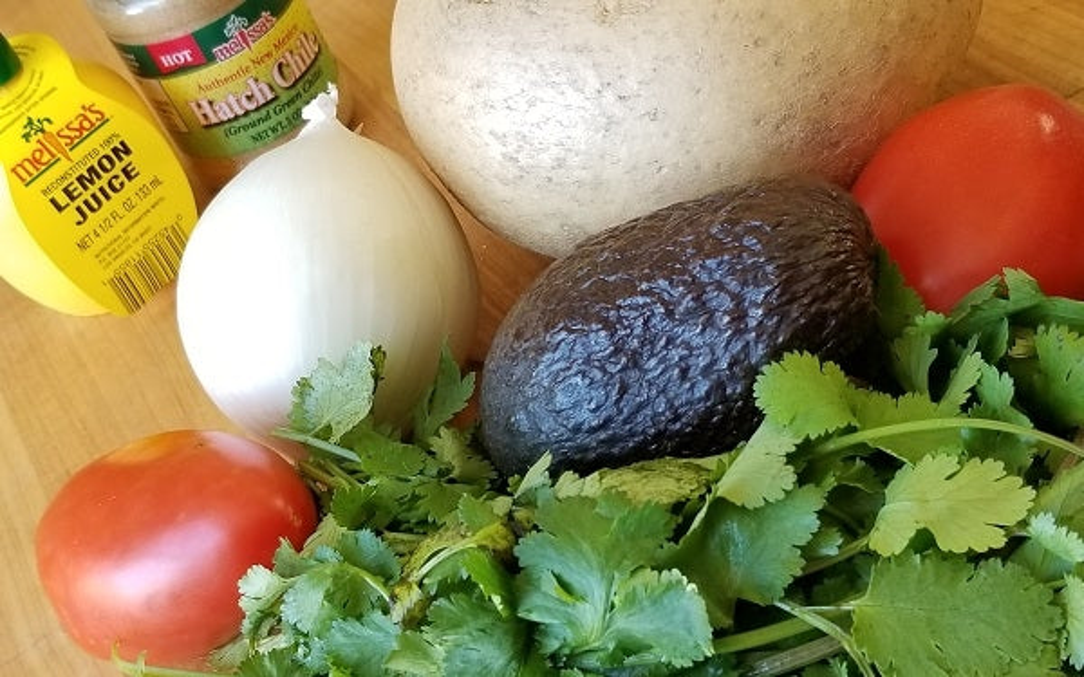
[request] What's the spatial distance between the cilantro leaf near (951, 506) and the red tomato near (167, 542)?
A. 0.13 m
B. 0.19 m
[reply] B
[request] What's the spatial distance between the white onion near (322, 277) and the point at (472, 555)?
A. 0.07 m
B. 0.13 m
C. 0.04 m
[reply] B
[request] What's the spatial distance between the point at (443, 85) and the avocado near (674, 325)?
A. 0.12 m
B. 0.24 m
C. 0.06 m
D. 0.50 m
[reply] A
